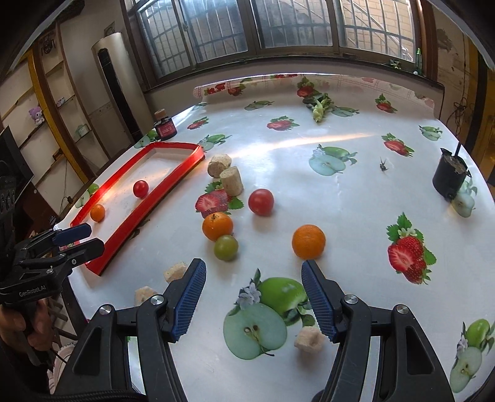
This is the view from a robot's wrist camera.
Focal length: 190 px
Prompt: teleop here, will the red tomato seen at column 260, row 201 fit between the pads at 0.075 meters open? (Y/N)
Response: Y.

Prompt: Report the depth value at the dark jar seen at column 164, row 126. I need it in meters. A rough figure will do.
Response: It's about 0.47 meters away.

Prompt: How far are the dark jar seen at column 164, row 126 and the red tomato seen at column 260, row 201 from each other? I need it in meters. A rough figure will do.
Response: Approximately 0.43 meters.

